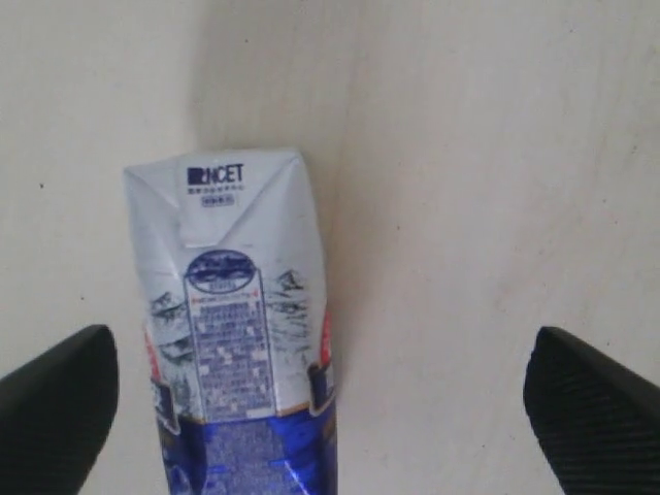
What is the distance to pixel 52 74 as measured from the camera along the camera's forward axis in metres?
0.164

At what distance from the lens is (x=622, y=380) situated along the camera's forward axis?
92 millimetres

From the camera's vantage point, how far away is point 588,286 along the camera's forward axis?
169mm

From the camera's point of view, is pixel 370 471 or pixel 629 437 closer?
pixel 629 437

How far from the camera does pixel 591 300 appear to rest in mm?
170

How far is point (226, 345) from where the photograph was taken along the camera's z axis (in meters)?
0.124

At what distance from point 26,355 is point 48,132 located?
3.09 inches

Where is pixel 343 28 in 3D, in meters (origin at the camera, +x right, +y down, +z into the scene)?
(0.005, -0.061, 0.159)

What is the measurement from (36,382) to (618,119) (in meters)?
0.169

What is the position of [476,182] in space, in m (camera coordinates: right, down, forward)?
(0.048, -0.014, 0.165)

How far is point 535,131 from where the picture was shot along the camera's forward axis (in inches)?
6.36

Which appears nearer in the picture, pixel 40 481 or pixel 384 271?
pixel 40 481

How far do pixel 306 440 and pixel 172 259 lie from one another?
5.7cm

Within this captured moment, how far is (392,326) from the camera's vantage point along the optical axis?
0.174 m

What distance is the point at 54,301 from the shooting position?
0.177m

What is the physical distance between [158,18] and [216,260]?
0.286 feet

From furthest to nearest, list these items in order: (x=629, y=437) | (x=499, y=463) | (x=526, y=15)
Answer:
1. (x=499, y=463)
2. (x=526, y=15)
3. (x=629, y=437)

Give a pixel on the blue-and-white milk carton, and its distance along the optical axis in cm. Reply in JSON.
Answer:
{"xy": [231, 352], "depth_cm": 12.4}
